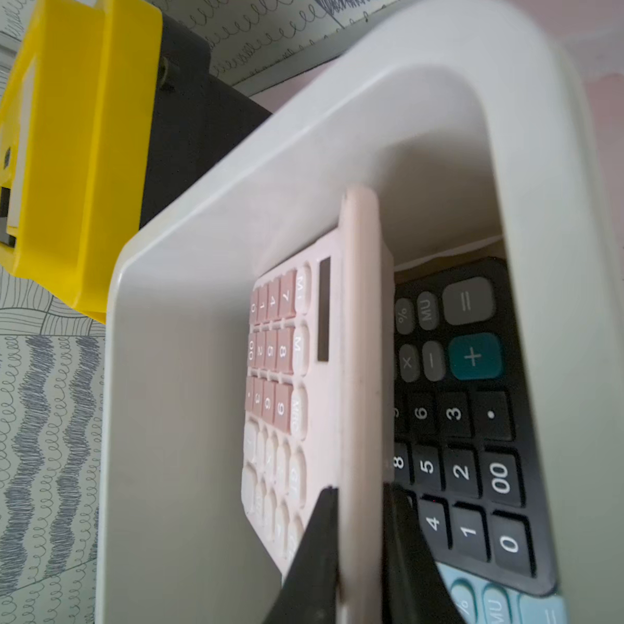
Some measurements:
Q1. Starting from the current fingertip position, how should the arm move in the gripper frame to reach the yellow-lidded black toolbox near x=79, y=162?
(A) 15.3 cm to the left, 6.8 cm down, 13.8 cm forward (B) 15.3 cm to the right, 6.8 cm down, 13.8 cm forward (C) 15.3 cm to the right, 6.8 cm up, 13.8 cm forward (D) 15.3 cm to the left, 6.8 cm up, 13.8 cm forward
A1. D

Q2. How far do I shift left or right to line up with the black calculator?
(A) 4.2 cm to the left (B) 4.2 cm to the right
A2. B

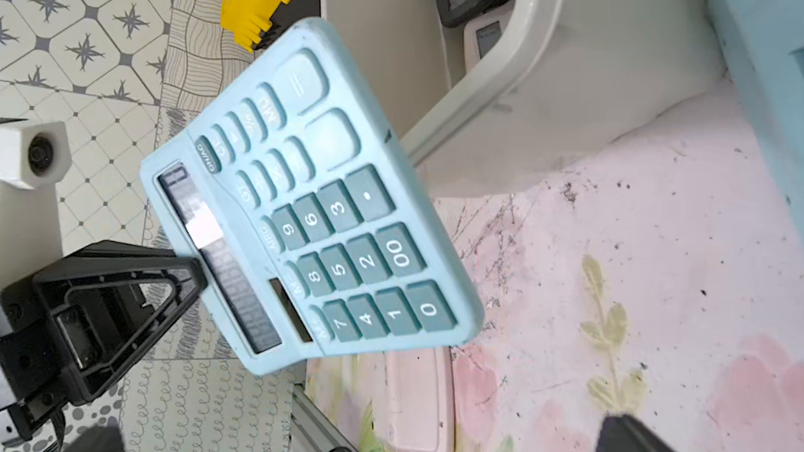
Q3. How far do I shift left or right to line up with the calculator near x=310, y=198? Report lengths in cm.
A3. 1.8 cm to the left

